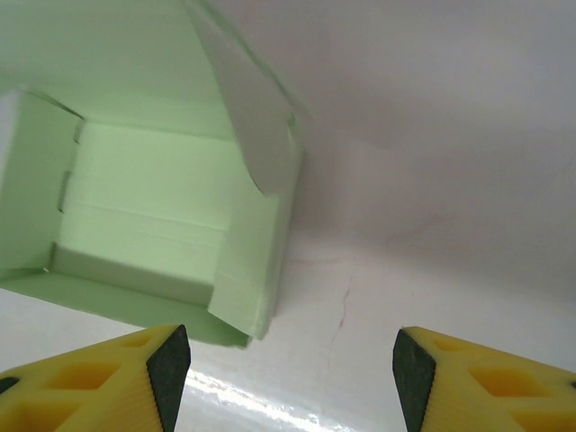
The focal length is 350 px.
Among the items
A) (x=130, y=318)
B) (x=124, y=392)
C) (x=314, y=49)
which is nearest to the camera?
(x=124, y=392)

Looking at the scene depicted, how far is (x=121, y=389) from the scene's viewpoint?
2.39 inches

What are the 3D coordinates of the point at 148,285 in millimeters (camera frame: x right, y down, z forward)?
(-82, 41, 210)

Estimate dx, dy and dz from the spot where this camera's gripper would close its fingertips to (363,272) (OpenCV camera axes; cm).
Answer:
(4.1, -0.3, 9.9)

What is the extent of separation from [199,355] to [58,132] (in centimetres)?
15.8

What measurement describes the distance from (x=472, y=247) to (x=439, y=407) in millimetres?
138

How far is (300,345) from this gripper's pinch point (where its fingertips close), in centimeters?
10.7

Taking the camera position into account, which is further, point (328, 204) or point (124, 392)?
point (328, 204)

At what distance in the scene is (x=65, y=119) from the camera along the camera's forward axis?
216 mm

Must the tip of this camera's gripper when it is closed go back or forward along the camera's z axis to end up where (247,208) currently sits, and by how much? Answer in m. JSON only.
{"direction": "forward", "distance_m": 0.092}

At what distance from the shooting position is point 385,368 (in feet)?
0.614

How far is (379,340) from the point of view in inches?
7.42

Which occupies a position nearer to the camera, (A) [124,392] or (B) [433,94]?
(A) [124,392]

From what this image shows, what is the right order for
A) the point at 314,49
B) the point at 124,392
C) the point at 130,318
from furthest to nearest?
1. the point at 314,49
2. the point at 130,318
3. the point at 124,392

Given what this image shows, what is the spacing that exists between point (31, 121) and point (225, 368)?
0.176m

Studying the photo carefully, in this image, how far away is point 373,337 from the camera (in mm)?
189

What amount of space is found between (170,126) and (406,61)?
0.462ft

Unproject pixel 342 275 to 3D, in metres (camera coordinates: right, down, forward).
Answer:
(0.031, 0.033, 0.194)

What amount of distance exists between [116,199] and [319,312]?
0.141m

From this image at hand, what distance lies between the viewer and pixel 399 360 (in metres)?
0.091

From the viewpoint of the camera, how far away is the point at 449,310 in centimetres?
18.5

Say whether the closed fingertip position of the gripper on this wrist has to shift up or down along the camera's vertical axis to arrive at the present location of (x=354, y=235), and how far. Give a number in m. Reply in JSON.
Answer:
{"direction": "up", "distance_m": 0.023}

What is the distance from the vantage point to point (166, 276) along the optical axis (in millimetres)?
209

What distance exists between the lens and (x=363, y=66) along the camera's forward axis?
0.664 ft

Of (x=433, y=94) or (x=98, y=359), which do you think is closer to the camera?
(x=98, y=359)

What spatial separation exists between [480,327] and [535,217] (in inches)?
2.52

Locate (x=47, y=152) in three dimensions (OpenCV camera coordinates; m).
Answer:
(-0.142, -0.038, 0.208)
